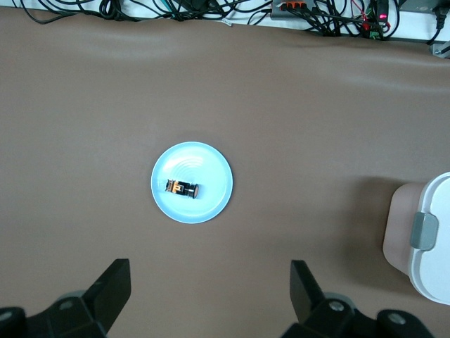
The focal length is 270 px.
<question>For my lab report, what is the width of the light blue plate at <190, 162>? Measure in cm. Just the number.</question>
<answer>18.6</answer>
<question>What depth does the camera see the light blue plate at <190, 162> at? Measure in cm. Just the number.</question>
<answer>63.2</answer>
